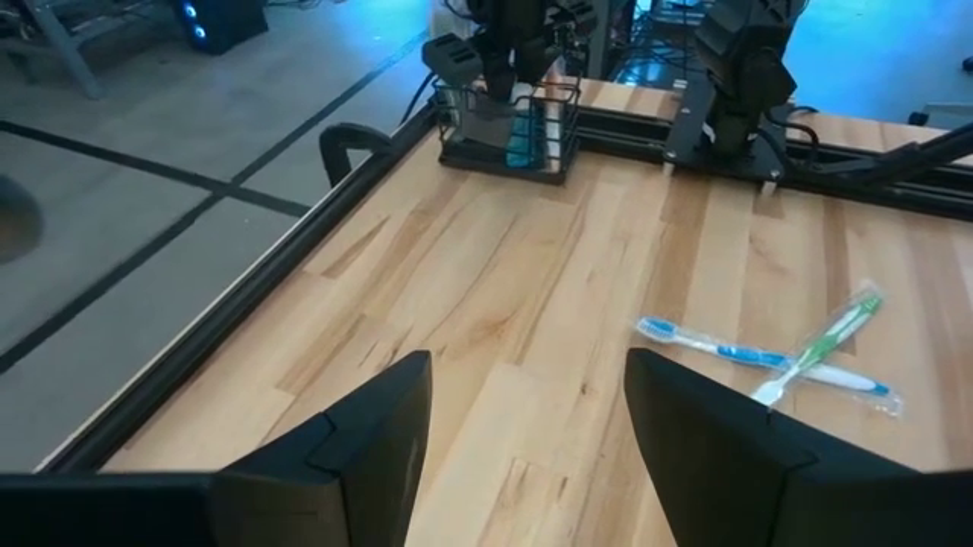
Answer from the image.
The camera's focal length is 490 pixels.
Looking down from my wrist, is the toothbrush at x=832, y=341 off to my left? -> No.
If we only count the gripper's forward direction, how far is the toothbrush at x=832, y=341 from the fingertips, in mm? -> 253mm.
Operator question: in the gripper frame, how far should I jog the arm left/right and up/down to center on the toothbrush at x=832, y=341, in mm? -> Right: 262mm, then down: 124mm.
